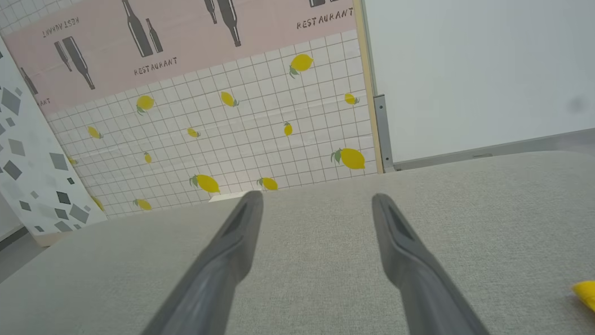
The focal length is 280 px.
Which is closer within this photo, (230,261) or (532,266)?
(230,261)

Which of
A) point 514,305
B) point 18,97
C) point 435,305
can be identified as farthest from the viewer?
point 18,97

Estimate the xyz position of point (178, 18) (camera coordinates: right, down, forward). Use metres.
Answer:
(-0.374, -0.467, 0.888)

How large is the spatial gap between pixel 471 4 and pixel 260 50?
67.0cm

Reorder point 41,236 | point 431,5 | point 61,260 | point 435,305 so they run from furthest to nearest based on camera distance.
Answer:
point 41,236, point 431,5, point 61,260, point 435,305

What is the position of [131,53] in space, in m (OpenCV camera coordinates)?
(-0.561, -0.383, 0.951)

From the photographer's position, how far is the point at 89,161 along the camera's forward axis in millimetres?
1157

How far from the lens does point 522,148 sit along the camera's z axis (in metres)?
1.010

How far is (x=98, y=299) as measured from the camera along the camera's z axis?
0.353 m

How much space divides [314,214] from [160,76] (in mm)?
839

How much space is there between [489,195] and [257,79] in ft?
2.529

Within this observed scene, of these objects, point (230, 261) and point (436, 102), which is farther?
point (436, 102)

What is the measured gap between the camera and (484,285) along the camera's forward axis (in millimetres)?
230

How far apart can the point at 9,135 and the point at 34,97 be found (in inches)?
10.27

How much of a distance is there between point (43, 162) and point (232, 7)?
106.4cm

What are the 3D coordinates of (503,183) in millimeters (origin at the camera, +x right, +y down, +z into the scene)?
(278, 22, 361)

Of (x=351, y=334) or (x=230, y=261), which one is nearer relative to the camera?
(x=230, y=261)

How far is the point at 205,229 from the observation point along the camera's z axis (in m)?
0.450

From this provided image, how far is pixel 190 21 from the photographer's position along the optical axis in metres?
0.887

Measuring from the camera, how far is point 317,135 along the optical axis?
0.982m

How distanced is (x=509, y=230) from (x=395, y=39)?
791 millimetres

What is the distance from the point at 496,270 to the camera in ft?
0.785

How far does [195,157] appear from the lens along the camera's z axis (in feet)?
3.545
